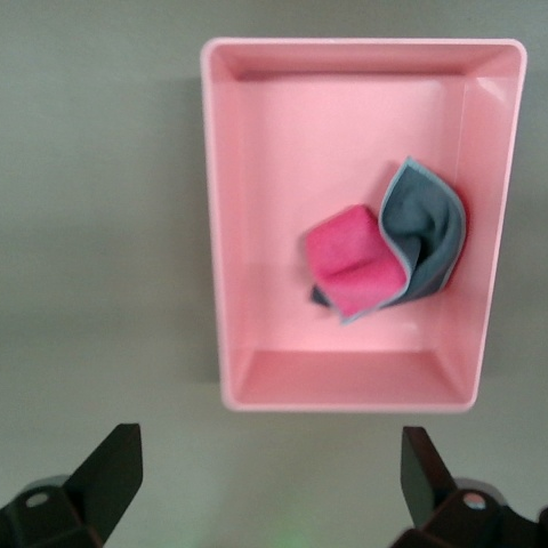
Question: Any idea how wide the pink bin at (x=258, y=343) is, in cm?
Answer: Roughly 24.6 centimetres.

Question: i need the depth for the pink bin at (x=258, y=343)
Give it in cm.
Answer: Roughly 51.1 centimetres.

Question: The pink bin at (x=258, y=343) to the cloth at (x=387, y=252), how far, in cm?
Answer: Roughly 18.1 centimetres.

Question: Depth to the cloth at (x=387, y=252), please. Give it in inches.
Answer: Roughly 17.9 inches.

